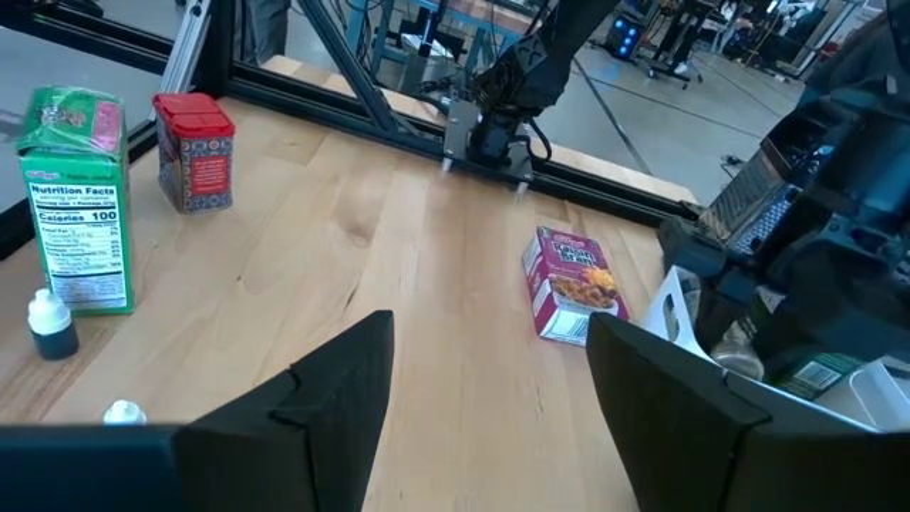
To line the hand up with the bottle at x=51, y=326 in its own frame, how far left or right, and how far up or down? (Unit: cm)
left 23.8 cm and down 7.4 cm
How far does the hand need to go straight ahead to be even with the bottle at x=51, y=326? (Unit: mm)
132 mm
